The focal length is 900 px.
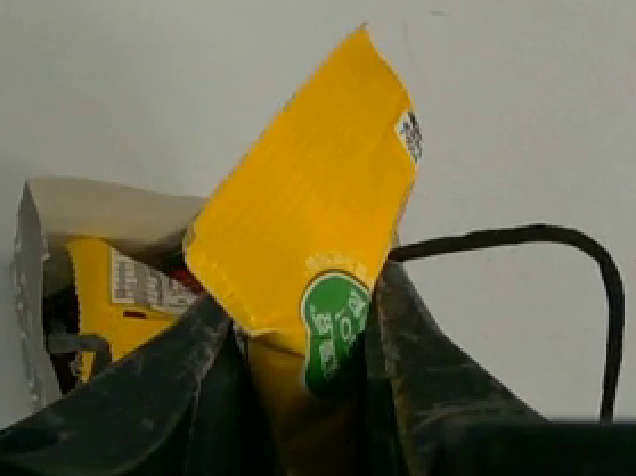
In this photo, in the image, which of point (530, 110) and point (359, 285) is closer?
point (359, 285)

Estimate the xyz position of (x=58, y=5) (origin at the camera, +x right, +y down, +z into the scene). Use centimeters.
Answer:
(-13.0, -11.6, 44.5)

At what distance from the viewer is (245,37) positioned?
0.476m

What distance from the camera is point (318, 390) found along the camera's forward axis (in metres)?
0.112

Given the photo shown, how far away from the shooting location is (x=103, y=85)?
1.467 ft

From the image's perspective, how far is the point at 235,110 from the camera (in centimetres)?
46.8

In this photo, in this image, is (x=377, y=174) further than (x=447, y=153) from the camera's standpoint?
No

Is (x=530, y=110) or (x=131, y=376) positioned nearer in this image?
(x=131, y=376)

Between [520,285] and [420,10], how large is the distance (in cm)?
17.0

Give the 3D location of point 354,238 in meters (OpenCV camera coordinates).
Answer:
(0.005, 0.000, 0.116)

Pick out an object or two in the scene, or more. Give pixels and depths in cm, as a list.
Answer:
- yellow packet (313, 226): 11.4 cm

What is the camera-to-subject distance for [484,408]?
8.5cm

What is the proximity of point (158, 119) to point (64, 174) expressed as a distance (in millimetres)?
54

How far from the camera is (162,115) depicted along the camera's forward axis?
45.5 centimetres

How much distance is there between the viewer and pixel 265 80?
0.476 m

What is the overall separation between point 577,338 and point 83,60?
0.315m

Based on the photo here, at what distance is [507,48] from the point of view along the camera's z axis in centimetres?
53.2

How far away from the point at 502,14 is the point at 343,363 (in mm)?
461
